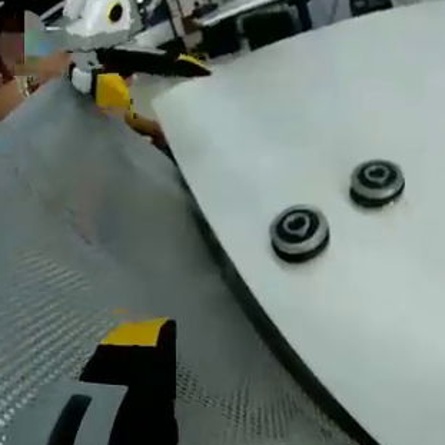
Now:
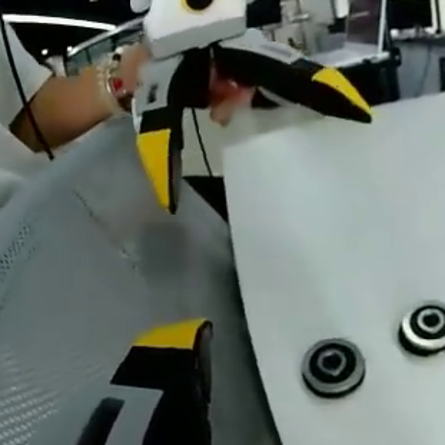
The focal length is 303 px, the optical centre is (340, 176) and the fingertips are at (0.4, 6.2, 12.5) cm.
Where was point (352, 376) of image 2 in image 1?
[317, 232]
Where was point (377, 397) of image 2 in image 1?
[344, 254]
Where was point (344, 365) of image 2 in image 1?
[308, 224]
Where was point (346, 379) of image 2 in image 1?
[313, 236]
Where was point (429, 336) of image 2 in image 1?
[378, 186]
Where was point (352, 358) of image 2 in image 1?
[314, 217]
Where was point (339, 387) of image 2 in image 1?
[308, 245]
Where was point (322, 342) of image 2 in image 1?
[285, 211]
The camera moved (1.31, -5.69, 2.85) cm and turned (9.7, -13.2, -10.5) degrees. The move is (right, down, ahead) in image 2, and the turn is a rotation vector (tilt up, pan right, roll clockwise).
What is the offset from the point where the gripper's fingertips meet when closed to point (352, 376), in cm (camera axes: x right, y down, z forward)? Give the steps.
In image 1: (317, 232)
Lens distortion: too large to triangulate
Estimated depth: about 16.2 cm
Right of the camera: about 0.8 cm
Down from the camera: about 12.7 cm
Offset = (right, down, depth) - fingertips = (0.8, 12.7, 16.2) - (0.4, 6.2, 12.5) = (0.4, 6.5, 3.7) cm
Between the fingers? no
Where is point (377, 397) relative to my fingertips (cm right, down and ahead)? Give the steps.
In image 1: (344, 254)
Lens distortion: too large to triangulate
Estimated depth: about 16.1 cm
Right of the camera: about 2.4 cm
Down from the camera: about 14.6 cm
Offset = (right, down, depth) - fingertips = (2.4, 14.6, 16.1) - (0.4, 6.2, 12.5) = (2.0, 8.4, 3.6) cm
Between the fingers? no
